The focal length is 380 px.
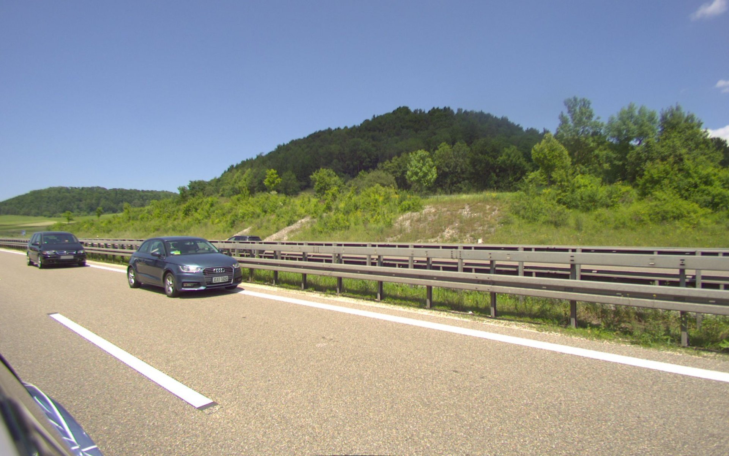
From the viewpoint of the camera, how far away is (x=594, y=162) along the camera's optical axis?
49.3m

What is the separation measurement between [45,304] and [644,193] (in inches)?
1374

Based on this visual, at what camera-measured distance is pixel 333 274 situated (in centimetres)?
905

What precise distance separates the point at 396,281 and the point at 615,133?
46.0 metres

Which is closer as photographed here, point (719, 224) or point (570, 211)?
point (719, 224)

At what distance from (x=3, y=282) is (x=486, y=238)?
28292 millimetres

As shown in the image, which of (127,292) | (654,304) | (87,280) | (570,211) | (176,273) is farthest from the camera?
(570,211)

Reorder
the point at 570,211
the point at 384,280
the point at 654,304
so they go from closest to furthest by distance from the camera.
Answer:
the point at 654,304, the point at 384,280, the point at 570,211

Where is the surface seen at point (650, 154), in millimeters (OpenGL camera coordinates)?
(29817, 7204, -38717)

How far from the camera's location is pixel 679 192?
26.4 m

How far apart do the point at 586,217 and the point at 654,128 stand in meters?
21.0

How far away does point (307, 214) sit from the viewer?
54489 mm

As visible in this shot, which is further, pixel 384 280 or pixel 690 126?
pixel 690 126

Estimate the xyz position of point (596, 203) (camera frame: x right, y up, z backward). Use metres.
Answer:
(18.26, 1.77, -29.13)

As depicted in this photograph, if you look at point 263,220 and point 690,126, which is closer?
point 690,126

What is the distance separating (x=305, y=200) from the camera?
59.9 meters

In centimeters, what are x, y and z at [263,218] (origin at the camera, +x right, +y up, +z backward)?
(-1523, 128, -6028)

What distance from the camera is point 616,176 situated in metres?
44.0

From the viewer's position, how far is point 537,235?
92.1 feet

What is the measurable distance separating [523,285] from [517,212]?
2904cm

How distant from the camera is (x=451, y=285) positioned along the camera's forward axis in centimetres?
698

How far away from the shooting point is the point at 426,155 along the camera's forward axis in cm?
4494

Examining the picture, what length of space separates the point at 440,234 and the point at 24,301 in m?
29.8
